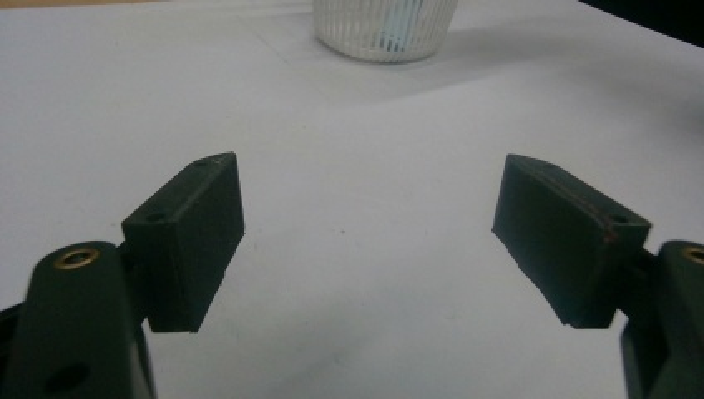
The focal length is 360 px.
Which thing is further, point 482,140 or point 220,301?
point 482,140

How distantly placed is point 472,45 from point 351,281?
0.319m

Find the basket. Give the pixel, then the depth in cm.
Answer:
(386, 29), 28.6 cm

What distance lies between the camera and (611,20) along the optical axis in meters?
0.520

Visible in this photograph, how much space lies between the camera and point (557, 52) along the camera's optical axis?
395mm

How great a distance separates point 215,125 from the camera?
0.220 meters

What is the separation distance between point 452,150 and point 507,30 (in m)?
0.278

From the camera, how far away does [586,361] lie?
14.6 cm

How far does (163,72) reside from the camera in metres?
0.256

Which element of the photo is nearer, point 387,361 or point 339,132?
point 387,361

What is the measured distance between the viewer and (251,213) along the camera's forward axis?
0.576 ft

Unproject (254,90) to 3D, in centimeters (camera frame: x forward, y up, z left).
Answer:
(25.5, 7.7, 6.8)

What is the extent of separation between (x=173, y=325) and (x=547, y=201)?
0.091m

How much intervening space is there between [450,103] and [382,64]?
7.5cm

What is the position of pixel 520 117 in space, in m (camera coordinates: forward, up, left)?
(0.280, 0.064, -0.133)

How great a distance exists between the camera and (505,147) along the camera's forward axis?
0.247m

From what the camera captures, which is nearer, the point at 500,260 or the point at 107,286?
the point at 107,286

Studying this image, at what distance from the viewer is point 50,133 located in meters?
0.195
